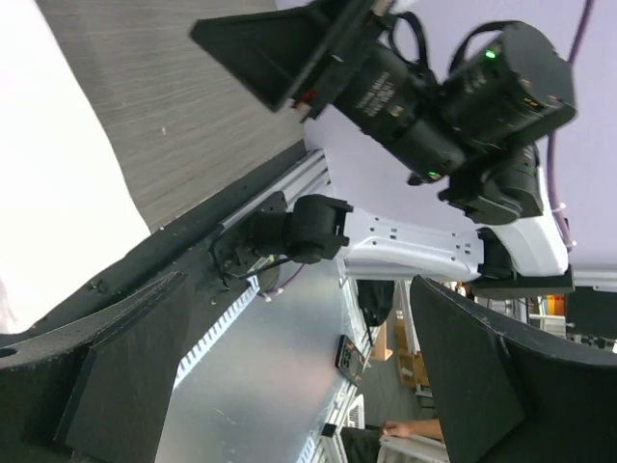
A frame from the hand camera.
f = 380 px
Input: Given point (383, 302) and point (301, 330), return the one farther from the camera.
Output: Point (383, 302)
Input: Distance, point (510, 128) to point (383, 302)? Measure in m. Roughly is fine.
Output: Roughly 0.87 m
Input: camera to point (486, 177) distance pls
Measure in m. Roughly is fine.
Output: Roughly 0.29 m
Input: How far off is point (373, 244) from whoever took this picture? Measure in m. Roughly is fine.
Output: Roughly 0.50 m
Input: How far back from the lens is point (397, 61)? Measure in m. Roughly is fine.
Output: Roughly 0.26 m
